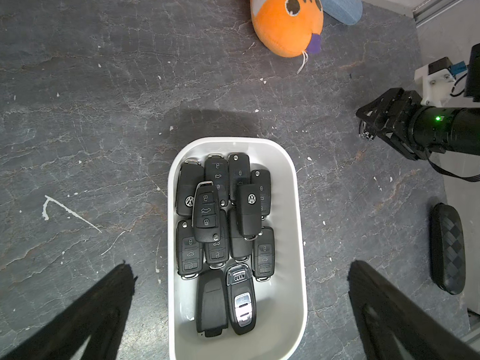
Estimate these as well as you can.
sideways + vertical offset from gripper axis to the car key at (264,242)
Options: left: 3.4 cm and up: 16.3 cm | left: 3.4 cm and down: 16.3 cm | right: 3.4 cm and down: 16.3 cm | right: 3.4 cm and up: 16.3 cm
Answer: right: 3.4 cm and down: 16.3 cm
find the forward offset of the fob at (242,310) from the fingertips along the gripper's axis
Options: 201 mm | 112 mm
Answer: 112 mm
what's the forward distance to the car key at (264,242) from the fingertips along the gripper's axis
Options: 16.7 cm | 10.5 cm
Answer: 16.7 cm
